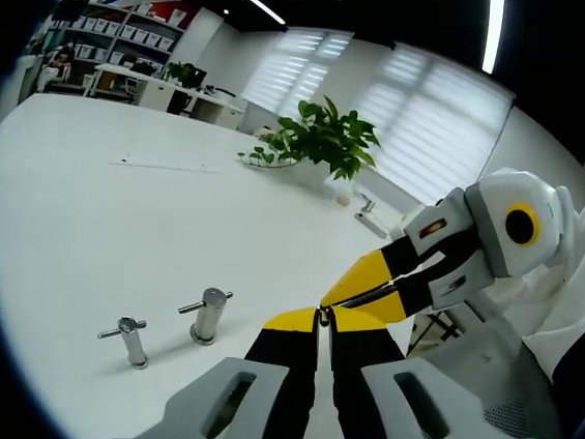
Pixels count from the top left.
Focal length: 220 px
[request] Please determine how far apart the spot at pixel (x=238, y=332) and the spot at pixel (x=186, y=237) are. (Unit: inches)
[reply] ~6in
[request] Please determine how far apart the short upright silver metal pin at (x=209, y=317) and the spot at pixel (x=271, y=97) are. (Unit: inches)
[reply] ~144in
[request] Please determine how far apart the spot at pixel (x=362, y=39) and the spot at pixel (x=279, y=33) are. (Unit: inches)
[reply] ~77in
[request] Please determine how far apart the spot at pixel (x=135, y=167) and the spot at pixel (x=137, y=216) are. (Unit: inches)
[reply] ~6in
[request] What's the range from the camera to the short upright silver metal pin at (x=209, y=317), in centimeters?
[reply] ~16cm
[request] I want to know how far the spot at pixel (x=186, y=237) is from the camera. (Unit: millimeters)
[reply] ~289mm
